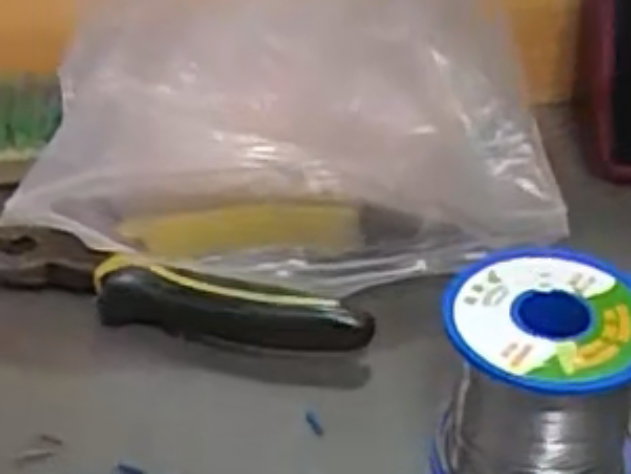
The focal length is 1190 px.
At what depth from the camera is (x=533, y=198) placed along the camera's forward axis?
464 mm

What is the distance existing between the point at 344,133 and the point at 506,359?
0.142 m

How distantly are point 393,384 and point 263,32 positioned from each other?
0.155 metres

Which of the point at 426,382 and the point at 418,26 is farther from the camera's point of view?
the point at 418,26

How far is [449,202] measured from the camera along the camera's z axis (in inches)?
18.11

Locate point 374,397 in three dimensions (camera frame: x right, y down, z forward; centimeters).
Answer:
(2.1, 5.8, 42.9)

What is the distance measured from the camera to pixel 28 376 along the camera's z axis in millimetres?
429

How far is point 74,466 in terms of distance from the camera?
1.287 feet

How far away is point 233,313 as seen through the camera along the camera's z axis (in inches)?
16.99

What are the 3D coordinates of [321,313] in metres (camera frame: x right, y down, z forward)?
(0.002, 0.027, 0.425)

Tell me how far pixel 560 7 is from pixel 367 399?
246mm

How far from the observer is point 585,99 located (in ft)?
1.942

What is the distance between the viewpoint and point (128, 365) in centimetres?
43.4

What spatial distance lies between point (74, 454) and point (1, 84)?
0.202 m

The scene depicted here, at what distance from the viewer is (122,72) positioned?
1.534ft

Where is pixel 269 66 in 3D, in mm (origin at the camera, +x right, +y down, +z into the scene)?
(-18, -68, 474)

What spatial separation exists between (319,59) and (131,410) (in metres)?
0.166

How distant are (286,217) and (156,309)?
69 millimetres

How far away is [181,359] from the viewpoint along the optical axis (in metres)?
0.438
